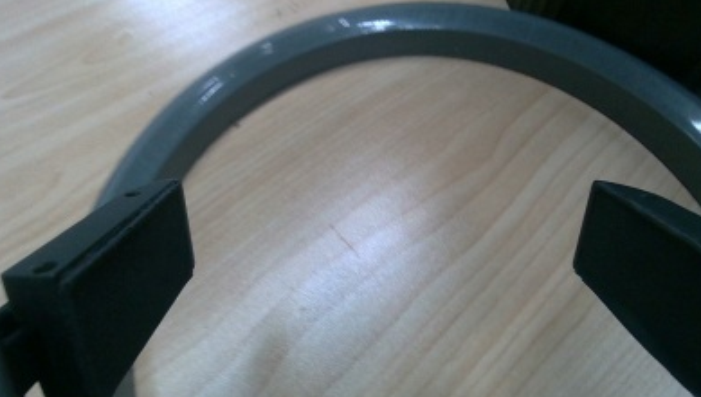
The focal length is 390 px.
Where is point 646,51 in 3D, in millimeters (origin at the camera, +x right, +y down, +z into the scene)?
(132, -66, 171)

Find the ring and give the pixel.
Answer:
[409, 31]

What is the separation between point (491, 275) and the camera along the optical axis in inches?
5.78

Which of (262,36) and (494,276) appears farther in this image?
(262,36)

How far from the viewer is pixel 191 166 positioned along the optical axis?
0.561 feet

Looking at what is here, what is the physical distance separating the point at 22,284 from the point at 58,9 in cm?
24.0

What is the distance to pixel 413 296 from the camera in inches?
5.66

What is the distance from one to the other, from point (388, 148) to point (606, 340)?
0.361 ft

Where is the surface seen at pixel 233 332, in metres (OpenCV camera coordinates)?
(-0.041, 0.048, 0.139)

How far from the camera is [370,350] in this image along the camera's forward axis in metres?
0.135

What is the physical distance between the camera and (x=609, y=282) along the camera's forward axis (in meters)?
0.078

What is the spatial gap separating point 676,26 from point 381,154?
0.131 metres

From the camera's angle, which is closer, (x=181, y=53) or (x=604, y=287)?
(x=604, y=287)

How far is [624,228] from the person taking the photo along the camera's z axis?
0.073 m

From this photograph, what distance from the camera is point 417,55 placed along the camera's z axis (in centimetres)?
20.1

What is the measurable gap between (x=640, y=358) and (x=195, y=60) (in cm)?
23.1

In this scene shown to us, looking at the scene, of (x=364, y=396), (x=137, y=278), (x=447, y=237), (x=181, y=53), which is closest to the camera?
(x=137, y=278)

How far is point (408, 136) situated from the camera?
177mm
